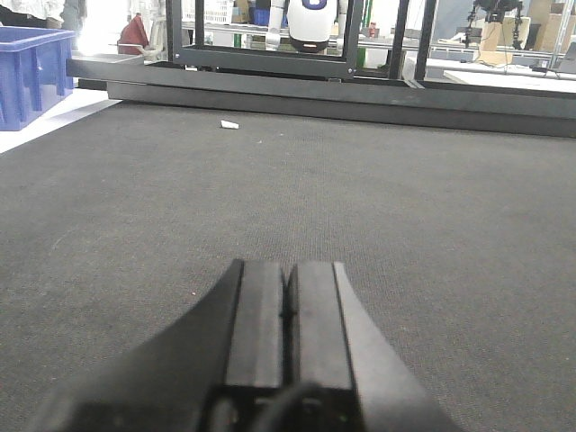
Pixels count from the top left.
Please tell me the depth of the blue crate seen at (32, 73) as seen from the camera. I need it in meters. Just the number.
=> 0.899
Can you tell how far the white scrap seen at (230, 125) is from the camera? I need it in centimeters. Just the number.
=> 84.5
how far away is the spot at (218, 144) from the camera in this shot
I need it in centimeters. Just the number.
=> 74.5
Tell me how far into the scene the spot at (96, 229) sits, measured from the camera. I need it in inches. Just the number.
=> 17.2
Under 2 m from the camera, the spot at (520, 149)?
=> Yes
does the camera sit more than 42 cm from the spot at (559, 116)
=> Yes
